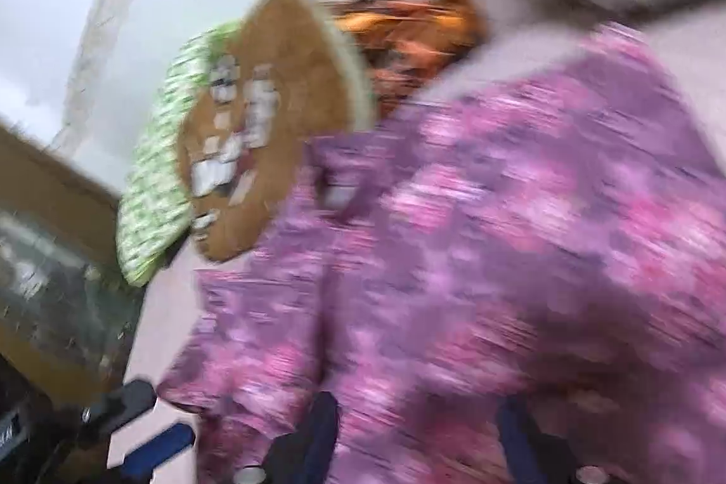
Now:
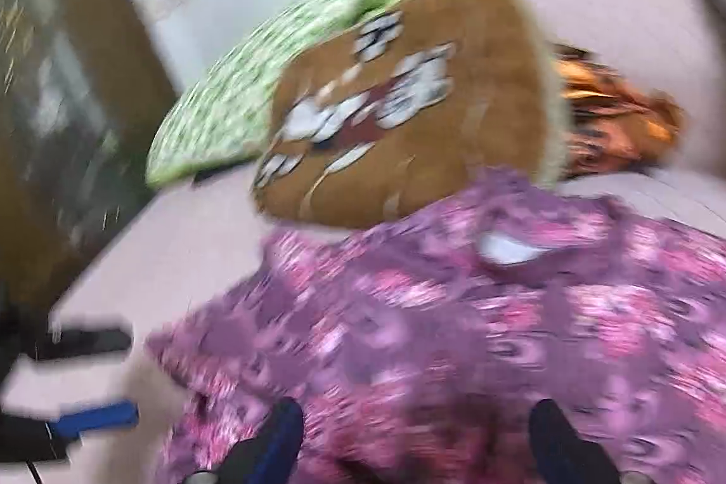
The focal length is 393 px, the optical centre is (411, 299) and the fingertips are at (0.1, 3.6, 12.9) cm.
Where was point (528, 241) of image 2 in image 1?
[351, 180]
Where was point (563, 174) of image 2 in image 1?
[385, 105]
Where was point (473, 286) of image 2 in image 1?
[330, 235]
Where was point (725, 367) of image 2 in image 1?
[530, 191]
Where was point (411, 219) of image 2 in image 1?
[285, 210]
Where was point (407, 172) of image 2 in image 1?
[284, 174]
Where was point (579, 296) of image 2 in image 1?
[394, 200]
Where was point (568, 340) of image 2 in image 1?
[392, 238]
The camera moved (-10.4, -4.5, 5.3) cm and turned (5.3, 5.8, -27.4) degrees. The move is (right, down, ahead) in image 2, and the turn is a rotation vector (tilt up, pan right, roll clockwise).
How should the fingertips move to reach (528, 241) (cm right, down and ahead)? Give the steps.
Match in image 1: (351, 180)
Lens distortion: small
Corrected for the turn = (351, 180) rotated by (-5.3, -5.8, 27.4) degrees = (366, 193)
Disparity in x = 366 − 528 = -162 px
Pixels from centre = 366 − 411 = -45 px
Depth = (focal length × move right − pixels from centre × move ahead) / disparity = (393 × (-10.4) − (-45) × 5.3) / (-162) = (-4087.2 − (-238.5)) / (-162) = -3848.7 / (-162) = 23.8 cm
Right of the camera ≈ 7.4 cm
Down from the camera ≈ -3.6 cm
From the fingertips = (right, down, depth) − fingertips = (7.4, -3.6, 23.8) − (0.1, 3.6, 12.9) = (7.3, -7.2, 10.9) cm
Between the fingers? no
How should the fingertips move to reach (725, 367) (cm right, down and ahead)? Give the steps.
Match in image 1: (530, 191)
Lens distortion: too large to triangulate
Estimated depth ≈ 15.3 cm
Right of the camera ≈ 16.2 cm
Down from the camera ≈ 3.5 cm
From the fingertips = (right, down, depth) − fingertips = (16.2, 3.5, 15.3) − (0.1, 3.6, 12.9) = (16.1, -0.1, 2.4) cm
Between the fingers? no
